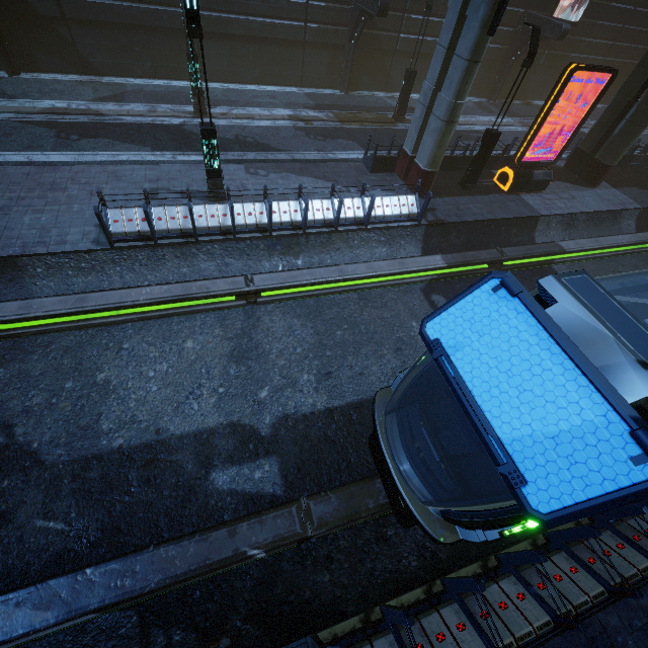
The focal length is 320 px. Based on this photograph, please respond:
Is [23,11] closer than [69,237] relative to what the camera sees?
No

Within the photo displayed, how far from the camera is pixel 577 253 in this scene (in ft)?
48.0

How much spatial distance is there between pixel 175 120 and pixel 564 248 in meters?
18.6

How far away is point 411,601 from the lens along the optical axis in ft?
18.1

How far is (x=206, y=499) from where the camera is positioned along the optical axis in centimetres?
701

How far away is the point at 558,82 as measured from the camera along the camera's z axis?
1241 cm

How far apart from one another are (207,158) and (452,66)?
8.87 metres

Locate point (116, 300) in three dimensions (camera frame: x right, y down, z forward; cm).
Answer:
(-578, -66, 905)

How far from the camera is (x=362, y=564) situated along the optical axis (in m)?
6.39

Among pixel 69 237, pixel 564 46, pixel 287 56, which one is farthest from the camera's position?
pixel 564 46

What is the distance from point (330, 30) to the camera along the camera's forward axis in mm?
18906

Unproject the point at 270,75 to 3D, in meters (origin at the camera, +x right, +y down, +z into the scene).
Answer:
(-3.26, -15.26, 19.89)

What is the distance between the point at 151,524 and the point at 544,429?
287 inches

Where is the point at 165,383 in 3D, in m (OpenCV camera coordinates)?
(-4.16, 1.56, 8.51)

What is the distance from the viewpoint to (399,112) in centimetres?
1898

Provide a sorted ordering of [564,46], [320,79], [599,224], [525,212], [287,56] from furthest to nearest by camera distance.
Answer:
[564,46] → [320,79] → [287,56] → [599,224] → [525,212]

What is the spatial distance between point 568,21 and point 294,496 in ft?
105

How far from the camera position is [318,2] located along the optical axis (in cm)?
1783

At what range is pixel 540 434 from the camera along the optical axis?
11.0 ft

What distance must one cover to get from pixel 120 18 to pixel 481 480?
79.9ft

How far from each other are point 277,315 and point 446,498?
705 centimetres

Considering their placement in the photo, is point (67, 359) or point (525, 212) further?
point (525, 212)

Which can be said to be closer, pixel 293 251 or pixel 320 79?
pixel 293 251
